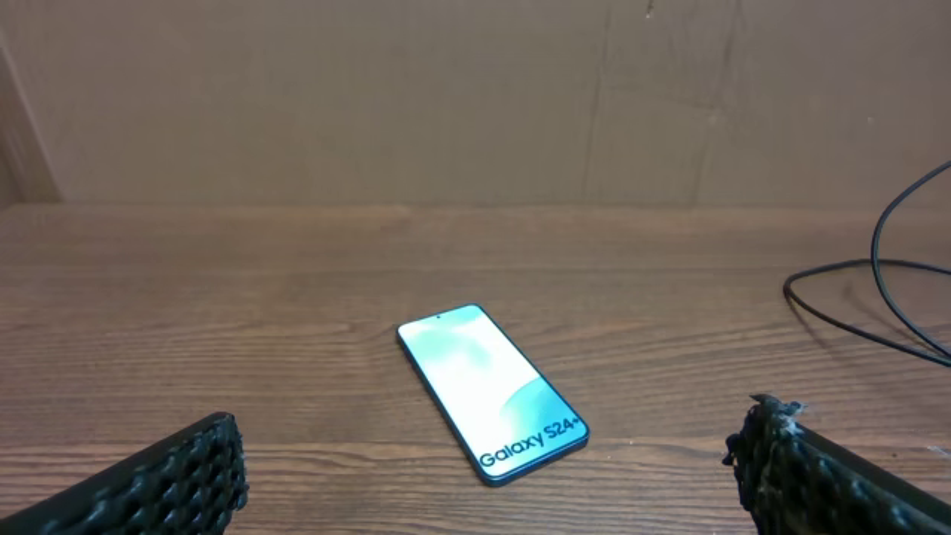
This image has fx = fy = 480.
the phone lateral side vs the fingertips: right
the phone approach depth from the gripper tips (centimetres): 18.6
